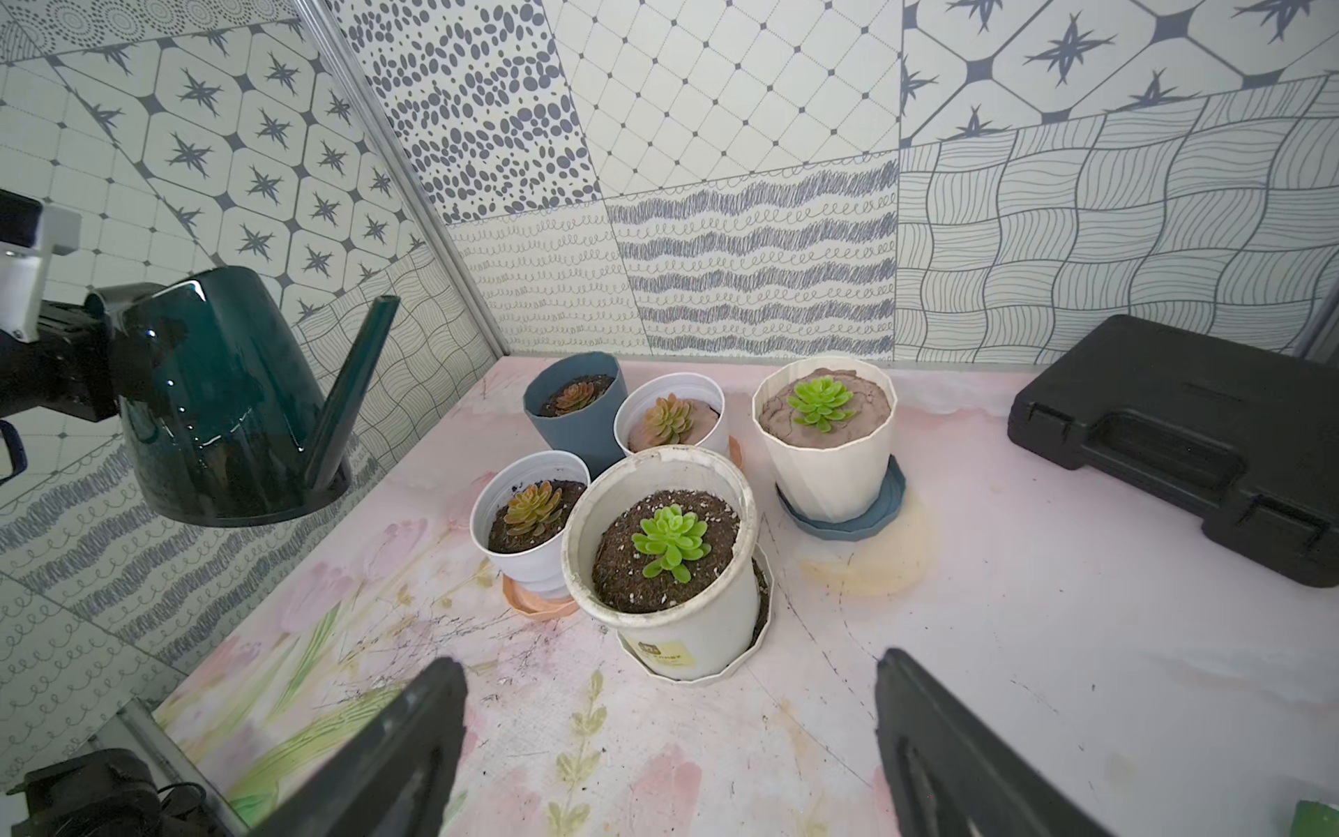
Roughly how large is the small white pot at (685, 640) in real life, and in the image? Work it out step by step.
Physical size ≈ 15.6 cm
Edge pixels: (561, 562), (751, 562)
Size in the image = 751 − 561 = 190 px
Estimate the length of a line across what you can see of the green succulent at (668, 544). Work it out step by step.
Physical size ≈ 6.2 cm
Edge pixels: (648, 576), (691, 511)
Size in the image = √((691 − 648)² + (576 − 511)²) = 78 px
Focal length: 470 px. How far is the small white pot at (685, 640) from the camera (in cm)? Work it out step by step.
Distance from the camera = focal length × physical size ÷ size in the image = 470 × 15.6 ÷ 190 = 38.6 cm
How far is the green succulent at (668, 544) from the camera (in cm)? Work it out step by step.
Distance from the camera = focal length × physical size ÷ size in the image = 470 × 6.2 ÷ 78 = 37.4 cm
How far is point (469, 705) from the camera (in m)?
0.474
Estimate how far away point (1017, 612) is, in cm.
39.9
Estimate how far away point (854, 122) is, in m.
0.532
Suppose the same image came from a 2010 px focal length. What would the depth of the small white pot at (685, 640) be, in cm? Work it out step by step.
Distance from the camera = focal length × physical size ÷ size in the image = 2010 × 15.6 ÷ 190 = 165.0 cm
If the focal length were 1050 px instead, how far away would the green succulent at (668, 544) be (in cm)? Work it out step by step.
Distance from the camera = focal length × physical size ÷ size in the image = 1050 × 6.2 ÷ 78 = 83.5 cm
